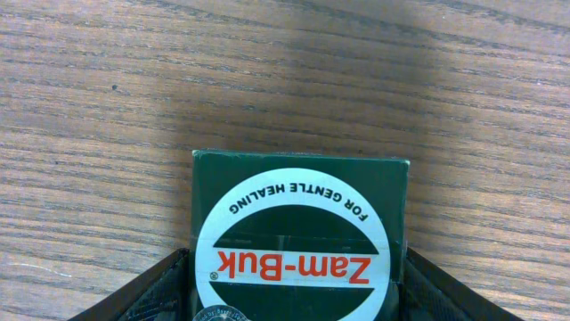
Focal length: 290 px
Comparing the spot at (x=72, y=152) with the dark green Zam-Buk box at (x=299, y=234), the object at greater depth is the spot at (x=72, y=152).
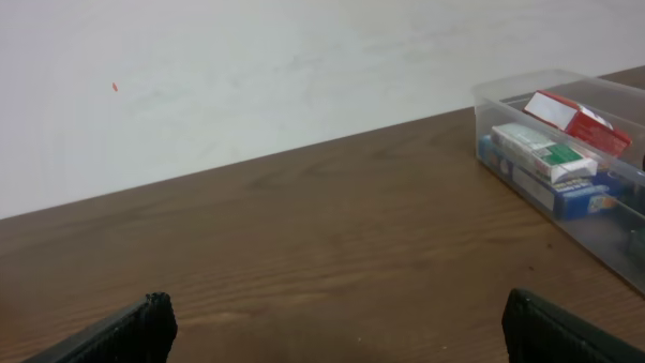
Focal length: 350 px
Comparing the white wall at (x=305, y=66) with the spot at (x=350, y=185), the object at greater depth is the white wall at (x=305, y=66).
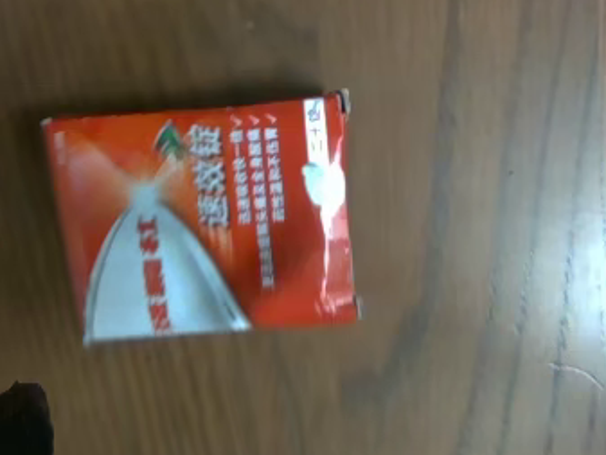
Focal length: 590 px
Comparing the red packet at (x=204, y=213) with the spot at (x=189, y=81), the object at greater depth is the spot at (x=189, y=81).
